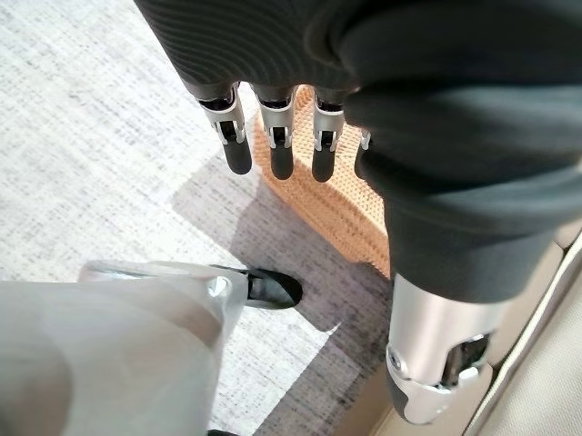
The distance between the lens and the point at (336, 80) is 7.2 centimetres.
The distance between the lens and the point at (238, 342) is 52.0 centimetres.
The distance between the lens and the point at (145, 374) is 12.8 centimetres.
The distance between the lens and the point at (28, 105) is 49.9 centimetres.
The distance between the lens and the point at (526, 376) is 32.4 centimetres.
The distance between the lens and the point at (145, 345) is 13.9 centimetres.
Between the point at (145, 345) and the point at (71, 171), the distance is 51.7 centimetres.
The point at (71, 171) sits 50.1 centimetres from the camera.
